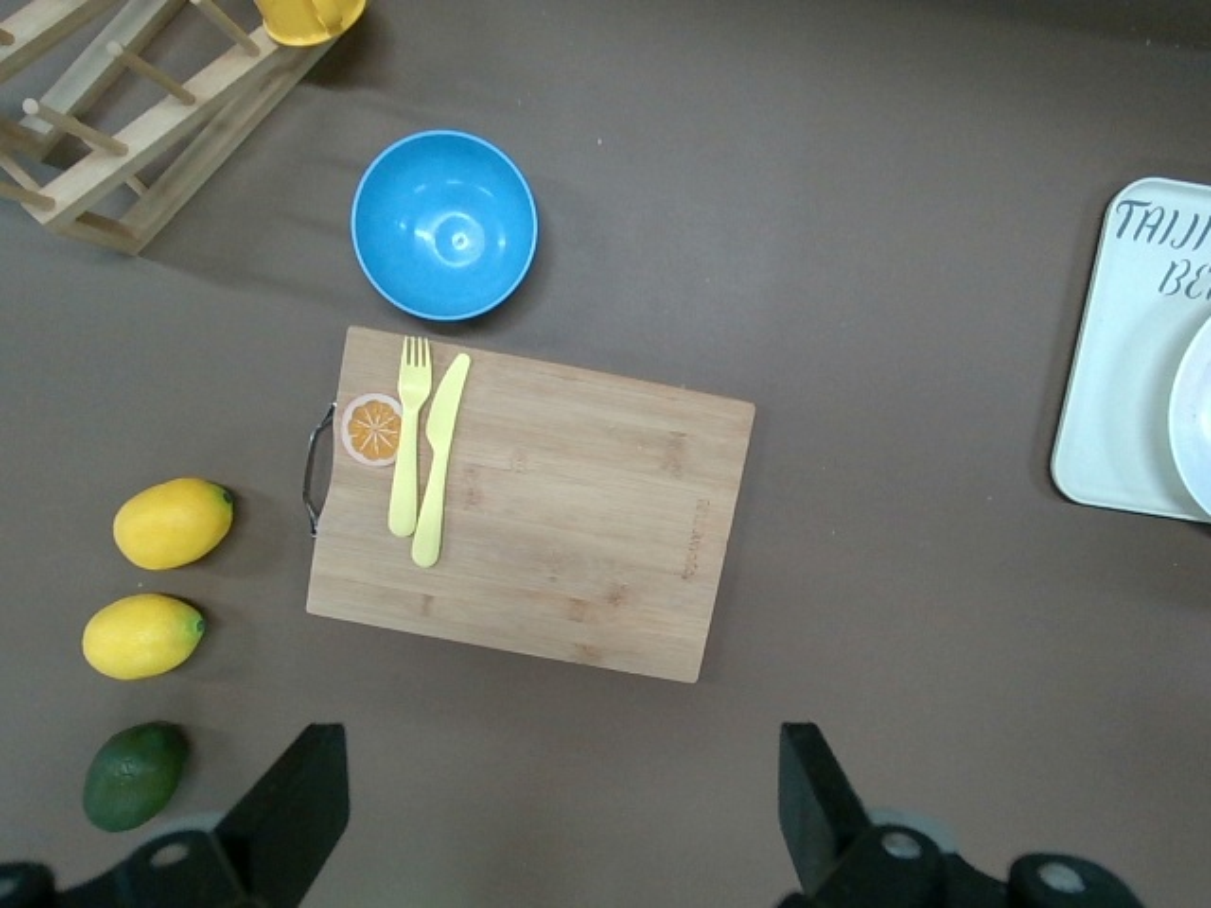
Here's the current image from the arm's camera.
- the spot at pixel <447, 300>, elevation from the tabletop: 2.4 cm
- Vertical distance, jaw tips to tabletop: 44.3 cm
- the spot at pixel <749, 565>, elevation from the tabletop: 0.0 cm
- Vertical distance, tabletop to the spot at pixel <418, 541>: 1.8 cm
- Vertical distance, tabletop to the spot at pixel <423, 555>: 1.8 cm
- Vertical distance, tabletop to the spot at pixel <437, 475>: 1.7 cm
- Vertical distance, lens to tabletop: 60.0 cm
